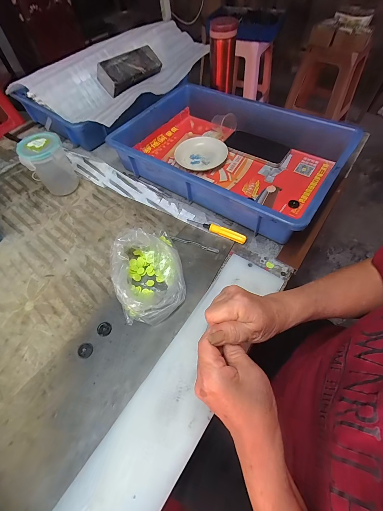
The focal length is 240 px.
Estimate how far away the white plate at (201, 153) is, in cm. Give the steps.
Edges: (174, 159), (227, 148)
Physical size across the view ≈ 12.9 cm
Size in the image = √((227 − 174)² + (159 − 148)²) = 54 px
Distance from the camera = focal length × physical size ÷ size in the image = 240 × 12.9 ÷ 54 = 57.3 cm
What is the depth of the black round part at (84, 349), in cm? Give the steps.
Edges: (85, 342), (85, 358)
Physical size across the view ≈ 2.3 cm
Size in the image = 358 − 342 = 16 px
Distance from the camera = focal length × physical size ÷ size in the image = 240 × 2.3 ÷ 16 = 34.5 cm
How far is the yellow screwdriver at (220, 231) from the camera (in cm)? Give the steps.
Edges: (187, 219), (246, 241)
Physical size across the view ≈ 11.7 cm
Size in the image = √((246 − 187)² + (241 − 219)²) = 63 px
Distance from the camera = focal length × physical size ÷ size in the image = 240 × 11.7 ÷ 63 = 44.6 cm
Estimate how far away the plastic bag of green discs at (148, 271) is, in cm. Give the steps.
Edges: (147, 232), (147, 324)
Physical size across the view ≈ 14.5 cm
Size in the image = 324 − 232 = 92 px
Distance from the camera = focal length × physical size ÷ size in the image = 240 × 14.5 ÷ 92 = 37.8 cm
